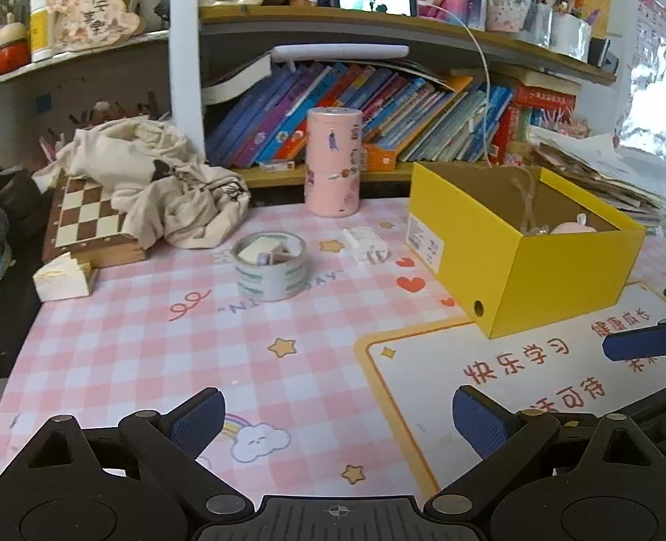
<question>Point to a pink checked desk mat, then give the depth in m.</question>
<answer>143,345, 0.350 metres</answer>
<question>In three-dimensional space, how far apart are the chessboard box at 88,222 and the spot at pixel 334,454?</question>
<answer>About 0.433 metres.</answer>
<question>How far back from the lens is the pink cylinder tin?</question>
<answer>About 0.562 metres.</answer>
